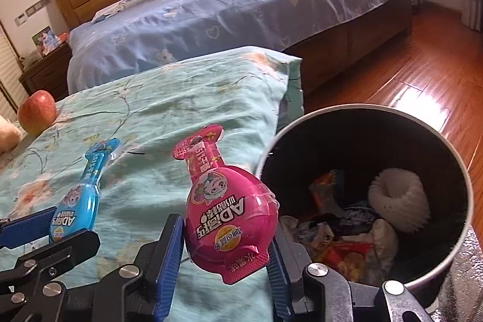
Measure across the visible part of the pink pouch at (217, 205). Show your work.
Real size ≈ 3.8 cm
Edges: (185, 224), (261, 181)
Size in pixels = √((261 - 185)² + (224 - 181)²) = 87 px
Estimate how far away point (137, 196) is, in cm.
23.3
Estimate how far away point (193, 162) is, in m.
0.15
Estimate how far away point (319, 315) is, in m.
0.06
